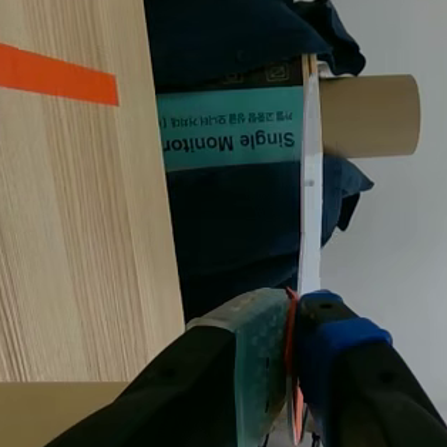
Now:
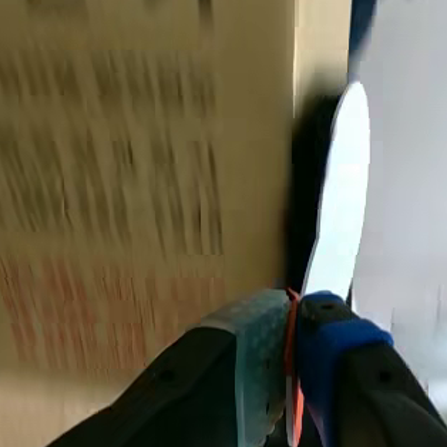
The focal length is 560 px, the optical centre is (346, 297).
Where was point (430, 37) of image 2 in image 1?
[388, 205]
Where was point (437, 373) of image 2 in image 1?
out of view
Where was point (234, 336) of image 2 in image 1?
on the gripper
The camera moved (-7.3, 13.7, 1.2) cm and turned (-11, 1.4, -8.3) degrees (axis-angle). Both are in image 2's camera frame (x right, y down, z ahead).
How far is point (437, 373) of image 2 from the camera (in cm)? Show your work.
Same point in image 1: out of view, so can't triangulate
Depth: about 254.2 cm
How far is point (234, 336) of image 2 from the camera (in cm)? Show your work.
Same point in image 1: it moves with the camera, so can't triangulate
Depth: about 9.5 cm
